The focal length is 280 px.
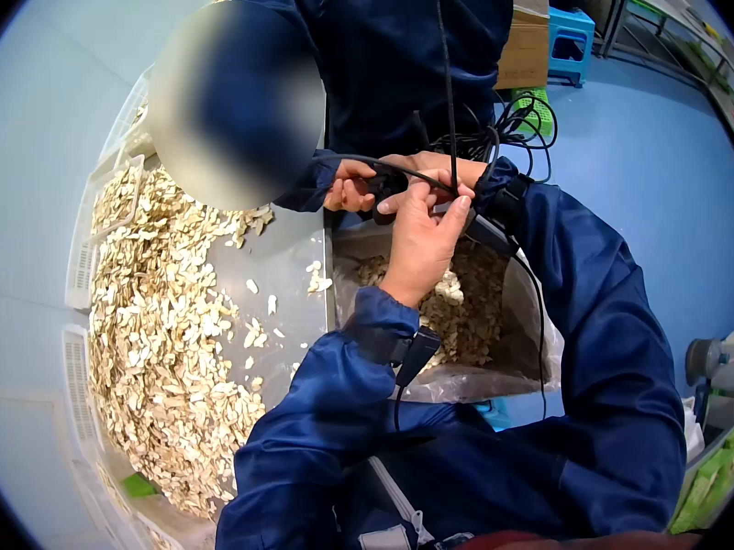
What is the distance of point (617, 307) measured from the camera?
18.1cm

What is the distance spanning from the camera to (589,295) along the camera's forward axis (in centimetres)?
21.3

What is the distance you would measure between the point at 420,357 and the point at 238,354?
39.8cm

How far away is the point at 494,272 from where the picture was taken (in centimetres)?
85.6

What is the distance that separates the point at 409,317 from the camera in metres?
0.267

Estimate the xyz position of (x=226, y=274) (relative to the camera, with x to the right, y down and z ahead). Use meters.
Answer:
(-0.306, 0.001, 0.562)

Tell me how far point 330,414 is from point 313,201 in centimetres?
31.7

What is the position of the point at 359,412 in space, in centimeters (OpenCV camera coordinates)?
(-0.7, 13.3, 25.1)

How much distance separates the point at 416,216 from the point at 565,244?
163mm

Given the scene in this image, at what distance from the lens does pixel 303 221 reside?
524 millimetres

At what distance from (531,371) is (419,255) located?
1.417 feet

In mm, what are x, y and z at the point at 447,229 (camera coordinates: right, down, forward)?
(80, -46, 272)

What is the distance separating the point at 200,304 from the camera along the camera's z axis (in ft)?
1.821

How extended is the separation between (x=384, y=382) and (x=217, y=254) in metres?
0.491

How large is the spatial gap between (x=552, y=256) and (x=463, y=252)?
59.3cm

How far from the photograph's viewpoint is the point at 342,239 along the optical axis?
0.688 meters

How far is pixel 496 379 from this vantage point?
0.456 m

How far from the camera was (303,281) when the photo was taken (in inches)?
19.98
